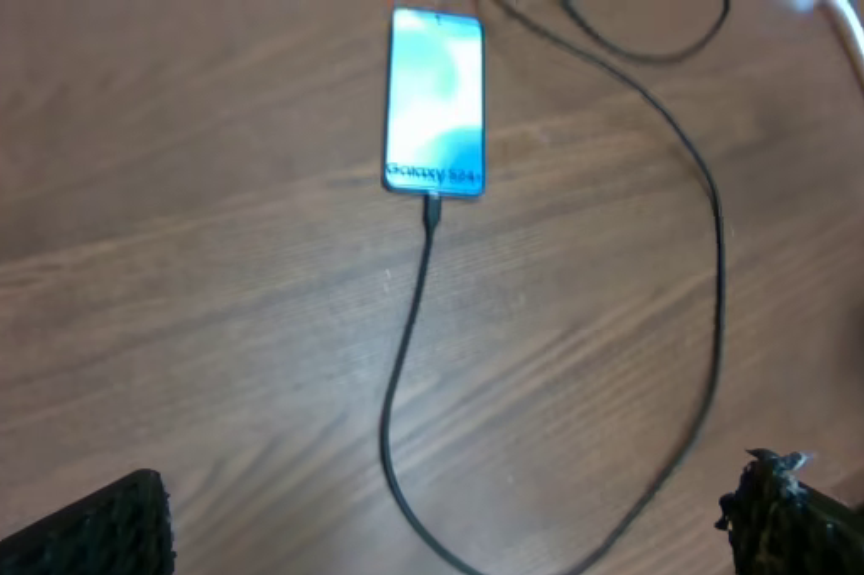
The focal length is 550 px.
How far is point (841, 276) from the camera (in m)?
0.459
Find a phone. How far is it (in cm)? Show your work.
Location: (432, 163)
Edges: (388, 103), (482, 103)
Apparent size = 482 − 388 = 94 px
True size ≈ 7.4 cm
Distance from the camera = focal length × true size / apparent size = 550 × 7.4 / 94 = 43.3 cm
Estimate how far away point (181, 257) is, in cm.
36.3
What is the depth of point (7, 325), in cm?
33.4
